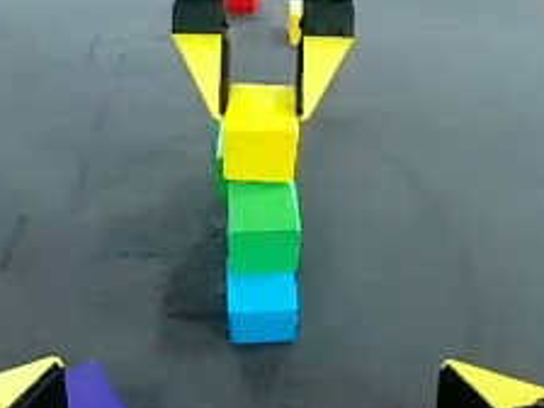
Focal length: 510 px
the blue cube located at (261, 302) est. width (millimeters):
29
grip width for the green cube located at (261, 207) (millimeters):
29
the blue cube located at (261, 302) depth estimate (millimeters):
217
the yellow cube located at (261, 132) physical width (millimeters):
31
